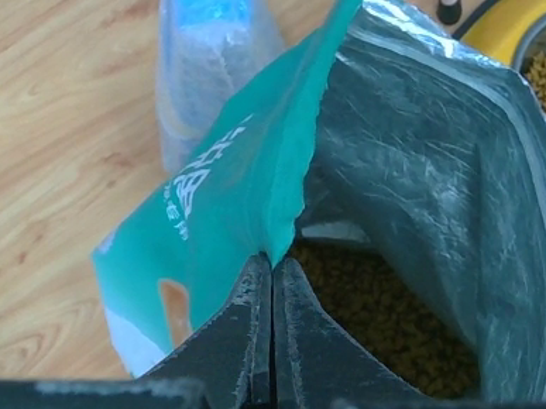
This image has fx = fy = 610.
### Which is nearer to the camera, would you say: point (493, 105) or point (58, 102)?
Point (493, 105)

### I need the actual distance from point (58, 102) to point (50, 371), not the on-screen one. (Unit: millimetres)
Around 224 millimetres

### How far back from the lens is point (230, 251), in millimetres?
Around 159 millimetres

